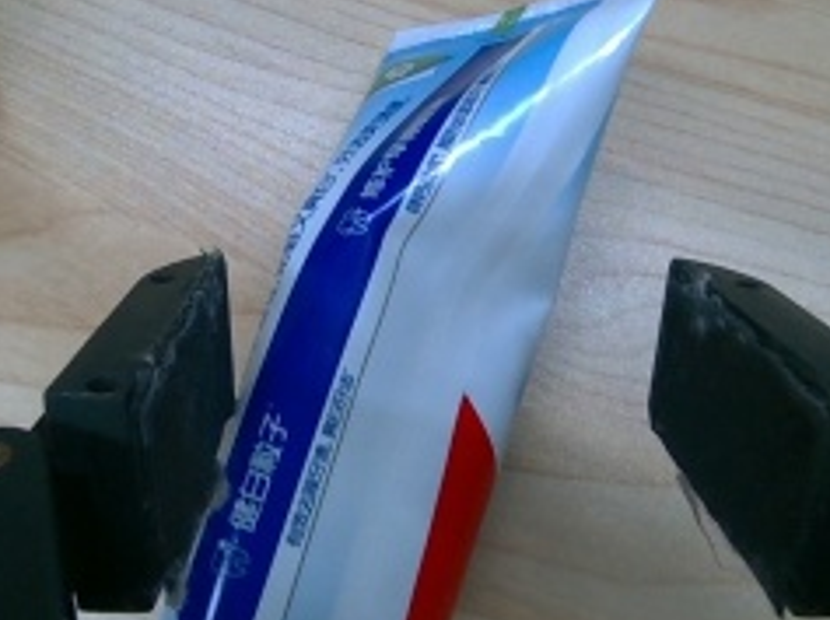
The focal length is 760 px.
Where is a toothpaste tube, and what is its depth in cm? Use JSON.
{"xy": [425, 250], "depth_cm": 11.1}
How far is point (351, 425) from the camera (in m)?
0.10
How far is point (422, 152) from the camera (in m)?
0.11
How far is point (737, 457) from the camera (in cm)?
8.5
